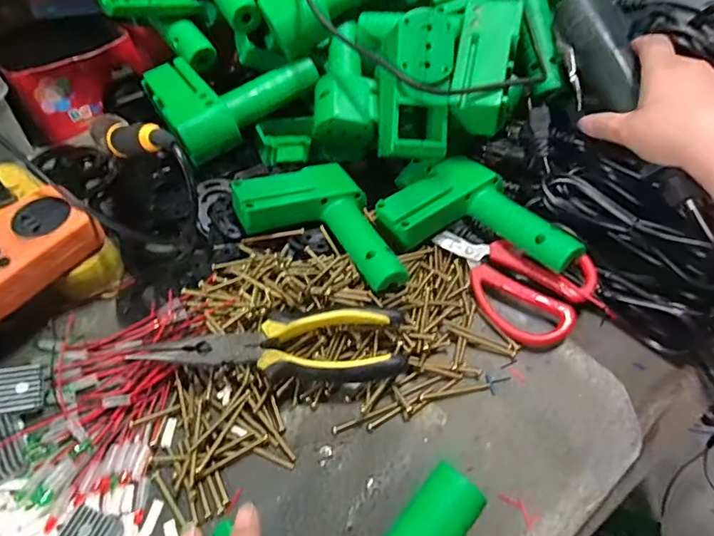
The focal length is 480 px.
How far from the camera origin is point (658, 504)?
1017mm

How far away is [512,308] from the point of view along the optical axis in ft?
1.294

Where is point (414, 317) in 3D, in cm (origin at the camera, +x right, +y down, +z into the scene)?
(4.6, 4.0, 38.3)

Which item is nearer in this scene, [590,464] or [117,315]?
[590,464]

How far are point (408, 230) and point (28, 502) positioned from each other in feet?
1.067

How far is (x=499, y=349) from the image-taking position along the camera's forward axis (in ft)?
1.229

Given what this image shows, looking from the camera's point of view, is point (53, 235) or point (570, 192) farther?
point (570, 192)

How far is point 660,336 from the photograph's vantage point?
0.376 metres

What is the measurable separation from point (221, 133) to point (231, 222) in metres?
0.087

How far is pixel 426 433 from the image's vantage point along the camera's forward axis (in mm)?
333

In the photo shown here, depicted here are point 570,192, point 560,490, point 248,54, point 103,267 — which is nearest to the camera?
point 560,490

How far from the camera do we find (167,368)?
0.352 meters

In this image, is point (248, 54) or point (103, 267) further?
point (248, 54)

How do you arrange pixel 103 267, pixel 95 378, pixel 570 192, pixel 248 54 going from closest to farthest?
pixel 95 378, pixel 103 267, pixel 570 192, pixel 248 54

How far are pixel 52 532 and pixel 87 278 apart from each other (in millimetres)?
179

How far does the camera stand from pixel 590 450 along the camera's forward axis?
330 millimetres

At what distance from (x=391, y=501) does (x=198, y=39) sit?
0.464 metres

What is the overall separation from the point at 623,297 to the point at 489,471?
18.1 centimetres

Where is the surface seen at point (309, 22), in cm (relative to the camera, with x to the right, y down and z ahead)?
(-4.4, -22.8, 44.2)

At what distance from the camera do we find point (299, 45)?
454 mm

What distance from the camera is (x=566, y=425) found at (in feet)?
1.123

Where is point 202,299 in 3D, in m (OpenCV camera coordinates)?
(-0.124, 0.025, 0.381)

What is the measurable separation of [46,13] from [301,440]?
52.4 cm
